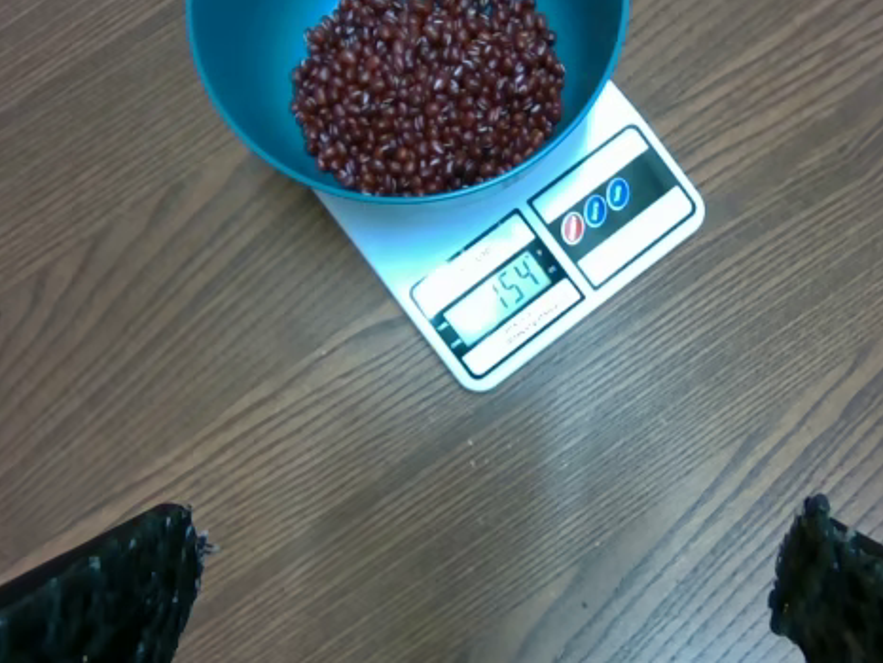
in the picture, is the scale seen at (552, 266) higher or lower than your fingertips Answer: Higher
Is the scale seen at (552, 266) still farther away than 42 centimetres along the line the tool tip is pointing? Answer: Nope
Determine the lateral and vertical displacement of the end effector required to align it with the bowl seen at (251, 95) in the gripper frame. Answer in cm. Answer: Left: 10.3 centimetres and up: 4.5 centimetres
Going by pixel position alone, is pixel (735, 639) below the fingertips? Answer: Yep
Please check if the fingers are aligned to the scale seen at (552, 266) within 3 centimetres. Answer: Nope
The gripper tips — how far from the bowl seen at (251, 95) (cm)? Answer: Approximately 22.9 centimetres
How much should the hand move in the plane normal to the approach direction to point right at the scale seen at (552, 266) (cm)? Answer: Right: 2.7 centimetres and down: 3.6 centimetres
